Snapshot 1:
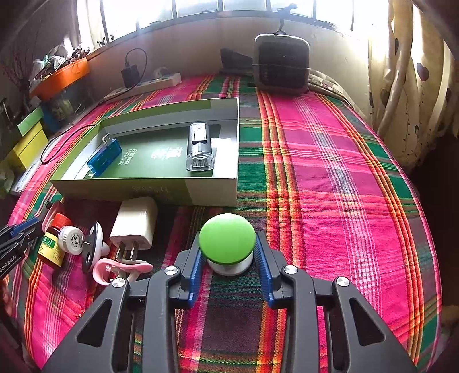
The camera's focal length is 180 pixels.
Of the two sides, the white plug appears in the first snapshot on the left.
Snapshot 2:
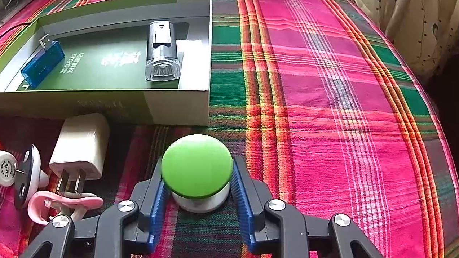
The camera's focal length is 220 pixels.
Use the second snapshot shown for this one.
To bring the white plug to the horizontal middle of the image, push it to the right.
